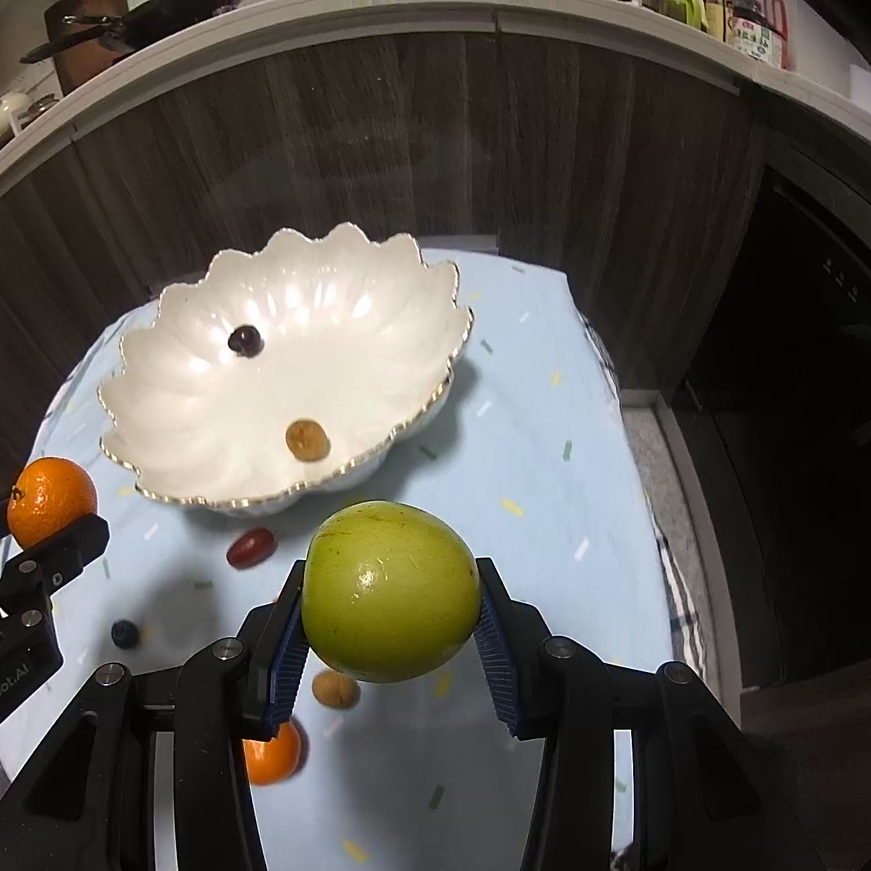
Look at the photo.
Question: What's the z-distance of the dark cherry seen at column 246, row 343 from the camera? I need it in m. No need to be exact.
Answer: Roughly 0.33 meters.

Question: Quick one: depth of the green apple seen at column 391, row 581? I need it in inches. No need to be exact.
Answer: That's 3 inches.

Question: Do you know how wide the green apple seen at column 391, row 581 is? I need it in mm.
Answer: I'd say 41 millimeters.

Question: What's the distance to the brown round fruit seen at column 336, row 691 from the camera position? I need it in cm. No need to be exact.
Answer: That's 19 centimeters.

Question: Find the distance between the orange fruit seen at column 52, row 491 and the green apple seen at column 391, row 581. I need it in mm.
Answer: Around 140 millimeters.

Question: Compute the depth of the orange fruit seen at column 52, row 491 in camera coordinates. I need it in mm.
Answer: Around 123 millimeters.

